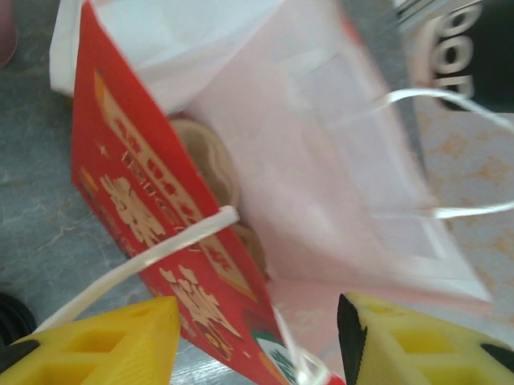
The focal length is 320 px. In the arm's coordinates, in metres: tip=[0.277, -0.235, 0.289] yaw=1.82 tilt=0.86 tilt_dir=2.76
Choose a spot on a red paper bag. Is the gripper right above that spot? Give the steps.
Red paper bag: pixel (145, 193)
Going straight down, the gripper lands at: (106, 275)
Error right in the image ≈ -0.015 m (measured in the arm's xy plane; from this camera angle, the point appears right of the landing spot)
Error up in the image ≈ 0.048 m
Image right, in the arm's axes = (cos(yaw), sin(yaw)) = (cos(1.82), sin(1.82)) = (-0.247, 0.969)
Image up, in the arm's axes = (-sin(yaw), cos(yaw)) = (-0.969, -0.247)
Move = error right · image right + error up · image up = -0.015 · (-0.247, 0.969) + 0.048 · (-0.969, -0.247) = (-0.043, -0.026) m
Goal = tip + move = (0.277, -0.235) + (-0.043, -0.026) = (0.234, -0.261) m
Distance to move = √((-0.043)² + (-0.026)²) = 0.050 m
Lined up (within 0.02 m)? 0.050 ≥ 0.02, so no
